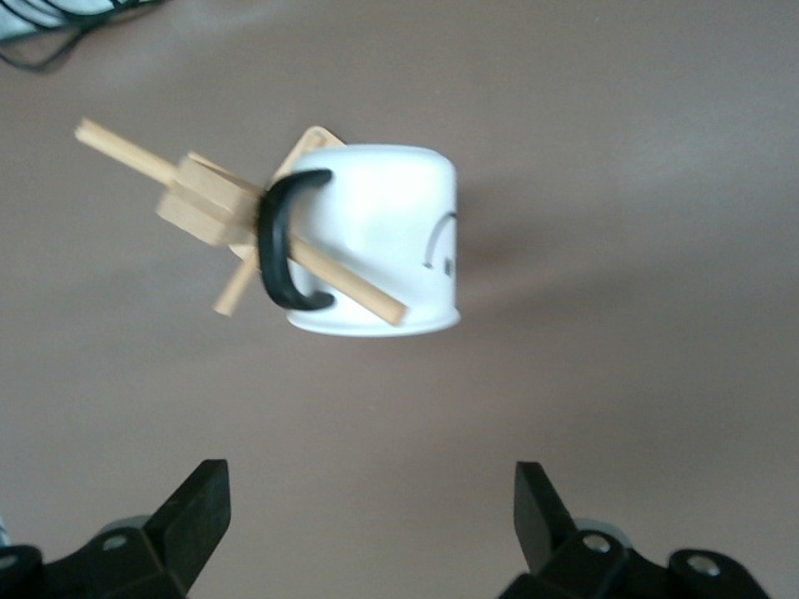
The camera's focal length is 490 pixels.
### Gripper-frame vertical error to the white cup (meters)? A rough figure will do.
Up 0.10 metres

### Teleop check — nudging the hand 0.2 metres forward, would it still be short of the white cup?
No

